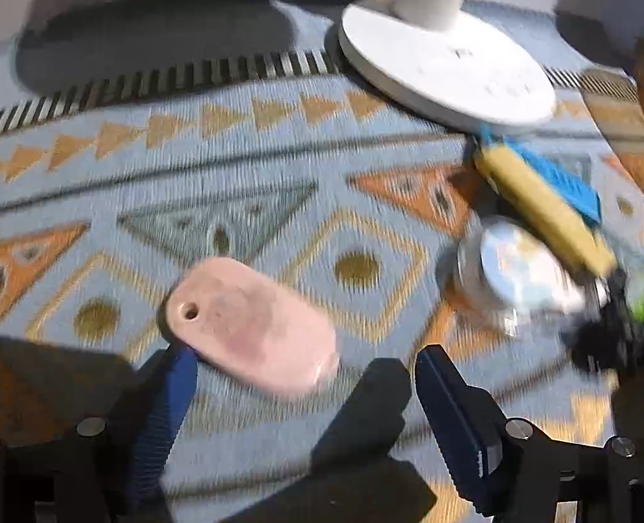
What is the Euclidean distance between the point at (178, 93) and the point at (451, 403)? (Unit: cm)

Around 19.2 cm.

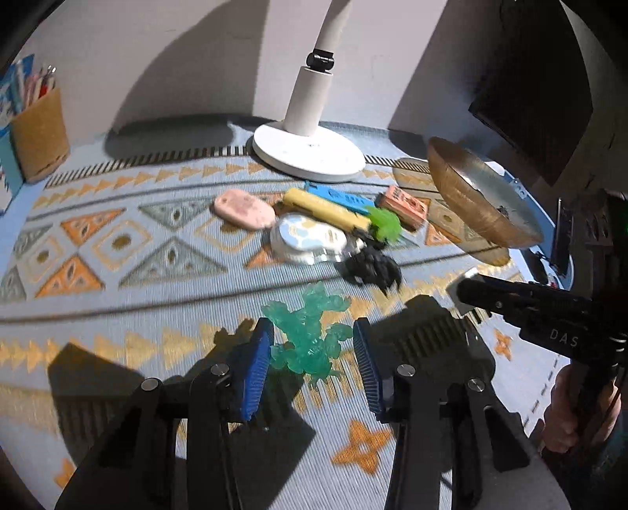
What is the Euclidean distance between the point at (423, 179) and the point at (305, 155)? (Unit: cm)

Around 23.1 cm.

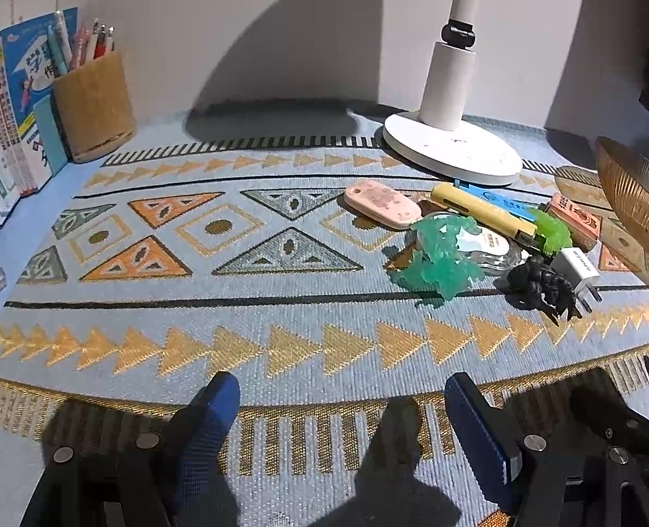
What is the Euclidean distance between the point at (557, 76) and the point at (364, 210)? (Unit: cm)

Around 41.0 cm.

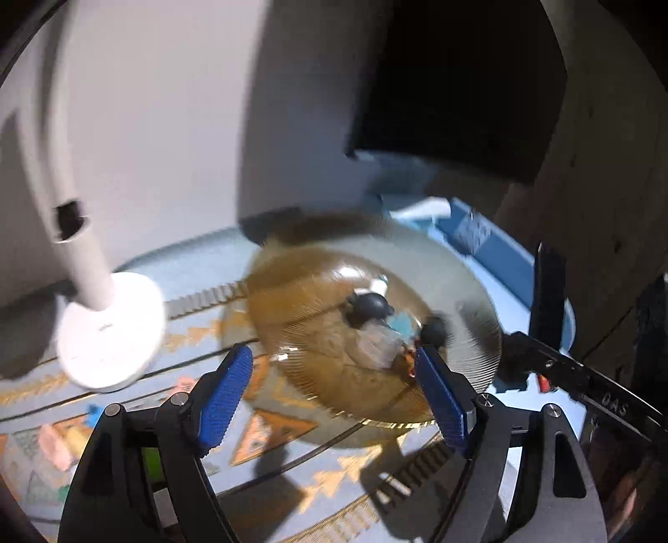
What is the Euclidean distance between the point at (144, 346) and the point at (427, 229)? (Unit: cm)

Around 51.1 cm.

